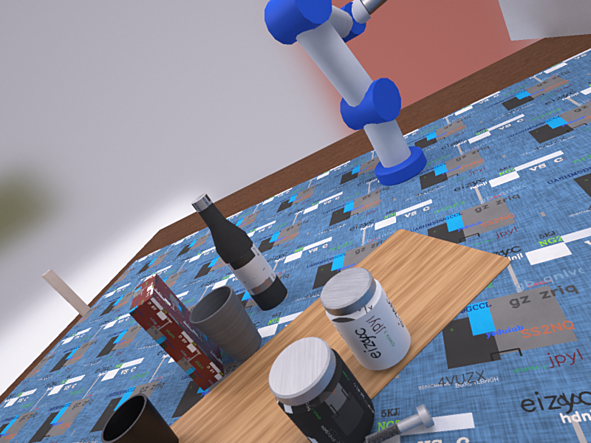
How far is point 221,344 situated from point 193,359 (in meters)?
0.047

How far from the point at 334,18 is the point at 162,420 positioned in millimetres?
818

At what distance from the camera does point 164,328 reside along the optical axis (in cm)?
53.6

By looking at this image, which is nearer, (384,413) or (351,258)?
(384,413)

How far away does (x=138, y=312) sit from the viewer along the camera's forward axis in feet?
1.706

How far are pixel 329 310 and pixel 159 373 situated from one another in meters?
0.450

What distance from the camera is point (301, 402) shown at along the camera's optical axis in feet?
1.108

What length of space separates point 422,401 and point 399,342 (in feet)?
0.206

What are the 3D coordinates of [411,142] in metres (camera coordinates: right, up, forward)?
(0.301, 0.206, 0.971)

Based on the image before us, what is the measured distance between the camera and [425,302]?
0.481 metres

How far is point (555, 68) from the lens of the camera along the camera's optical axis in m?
0.869

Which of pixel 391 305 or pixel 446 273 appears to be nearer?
pixel 391 305

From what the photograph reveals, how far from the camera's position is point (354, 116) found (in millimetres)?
777

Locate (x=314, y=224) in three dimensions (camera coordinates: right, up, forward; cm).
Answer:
(4.4, -0.6, 87.6)

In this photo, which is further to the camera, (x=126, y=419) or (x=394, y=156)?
(x=394, y=156)

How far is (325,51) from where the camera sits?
27.22 inches

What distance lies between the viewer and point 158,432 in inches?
19.04
